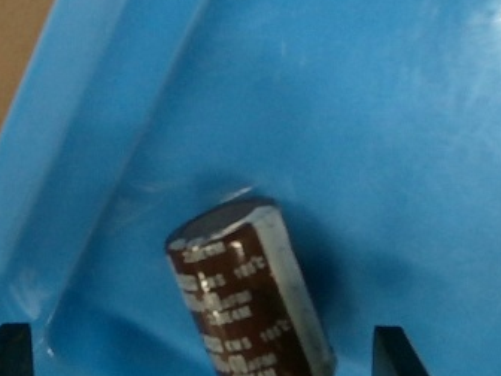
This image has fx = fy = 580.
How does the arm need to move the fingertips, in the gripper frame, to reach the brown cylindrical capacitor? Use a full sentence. To touch the brown cylindrical capacitor, the robot must shift its gripper 1.4 centimeters right, 2.3 centimeters up and 3.2 centimeters back.
